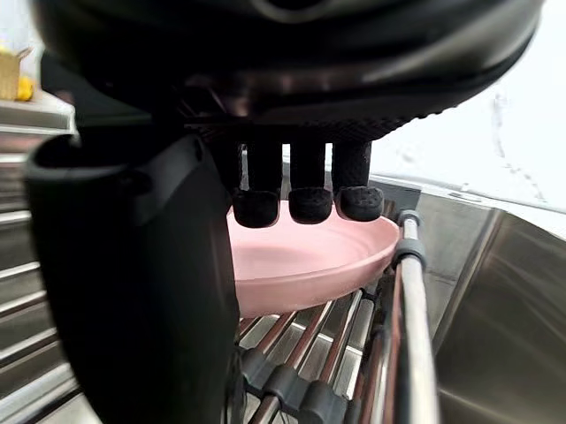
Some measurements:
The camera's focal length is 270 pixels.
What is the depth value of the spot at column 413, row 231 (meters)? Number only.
0.150
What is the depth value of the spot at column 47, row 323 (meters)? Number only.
0.183
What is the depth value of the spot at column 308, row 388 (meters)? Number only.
0.158
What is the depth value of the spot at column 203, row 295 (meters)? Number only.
0.061
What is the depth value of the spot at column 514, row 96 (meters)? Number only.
0.343
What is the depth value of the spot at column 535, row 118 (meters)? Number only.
0.337
